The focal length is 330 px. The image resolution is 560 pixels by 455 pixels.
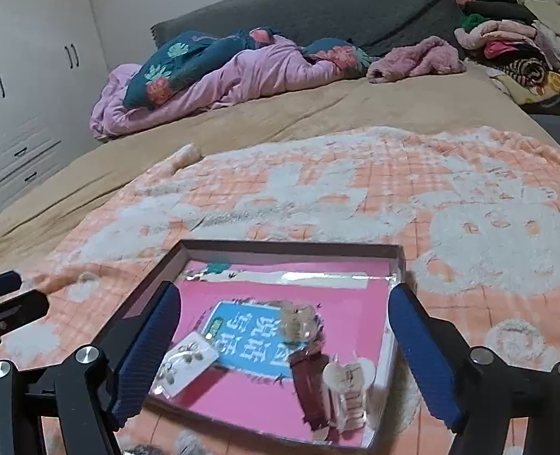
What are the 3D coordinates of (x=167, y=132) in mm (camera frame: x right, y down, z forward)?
(-494, -407, 1344)

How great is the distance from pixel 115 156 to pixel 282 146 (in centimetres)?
83.8

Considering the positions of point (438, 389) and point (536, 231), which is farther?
point (536, 231)

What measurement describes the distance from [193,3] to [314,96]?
5.122 ft

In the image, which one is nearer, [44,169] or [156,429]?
[156,429]

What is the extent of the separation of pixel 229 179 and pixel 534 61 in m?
1.388

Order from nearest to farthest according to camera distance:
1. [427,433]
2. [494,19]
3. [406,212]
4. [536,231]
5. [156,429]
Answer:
1. [427,433]
2. [156,429]
3. [536,231]
4. [406,212]
5. [494,19]

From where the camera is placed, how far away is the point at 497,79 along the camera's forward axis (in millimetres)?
1114

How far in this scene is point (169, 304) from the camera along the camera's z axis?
11.3cm

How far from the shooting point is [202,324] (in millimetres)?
359

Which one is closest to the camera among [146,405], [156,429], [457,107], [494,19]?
[156,429]

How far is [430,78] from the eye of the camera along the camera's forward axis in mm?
1127

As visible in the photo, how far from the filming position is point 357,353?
0.941 ft

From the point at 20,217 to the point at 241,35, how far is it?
1457 mm

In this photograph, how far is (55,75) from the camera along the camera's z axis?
6.559 feet

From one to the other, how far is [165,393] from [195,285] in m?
0.178

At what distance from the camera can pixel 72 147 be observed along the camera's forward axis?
2.257 m

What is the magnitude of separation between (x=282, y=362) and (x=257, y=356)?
1.04 inches

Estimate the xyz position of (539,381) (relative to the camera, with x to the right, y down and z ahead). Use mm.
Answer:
(71, 45, 63)

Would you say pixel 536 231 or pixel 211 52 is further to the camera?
pixel 211 52

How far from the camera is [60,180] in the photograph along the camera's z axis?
117.6 cm

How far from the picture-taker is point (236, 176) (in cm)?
71.1

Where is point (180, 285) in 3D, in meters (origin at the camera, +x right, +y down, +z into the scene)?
(-0.135, 0.080, 0.432)
